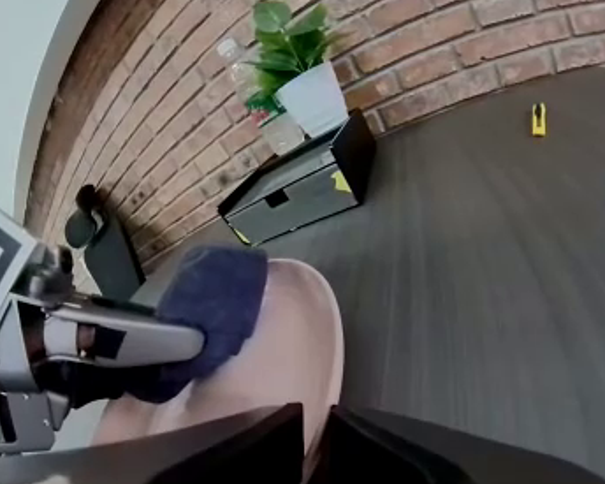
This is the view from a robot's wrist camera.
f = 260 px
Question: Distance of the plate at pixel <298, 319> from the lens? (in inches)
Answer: 6.8 inches

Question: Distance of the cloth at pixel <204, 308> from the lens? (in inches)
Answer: 7.6 inches

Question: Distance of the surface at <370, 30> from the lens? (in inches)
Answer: 16.8 inches

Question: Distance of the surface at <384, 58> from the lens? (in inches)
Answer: 17.7 inches

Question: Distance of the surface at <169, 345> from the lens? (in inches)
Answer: 6.4 inches

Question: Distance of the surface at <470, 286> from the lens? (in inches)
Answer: 5.6 inches

